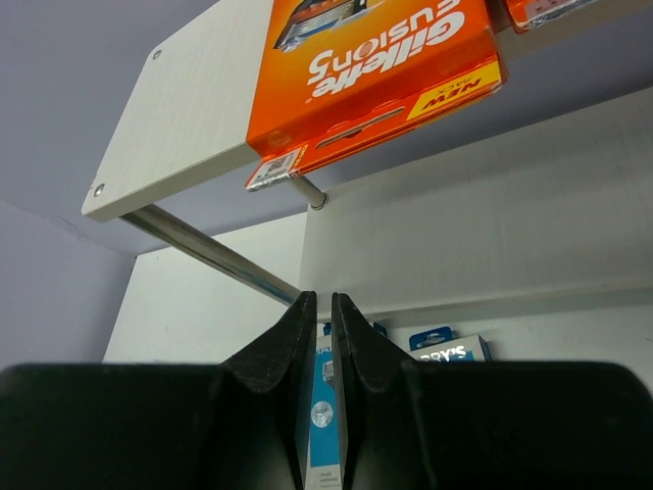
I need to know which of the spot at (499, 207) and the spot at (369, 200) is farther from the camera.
the spot at (369, 200)
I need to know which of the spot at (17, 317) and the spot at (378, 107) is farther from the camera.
the spot at (17, 317)
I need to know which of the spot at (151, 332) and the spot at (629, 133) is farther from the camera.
the spot at (151, 332)
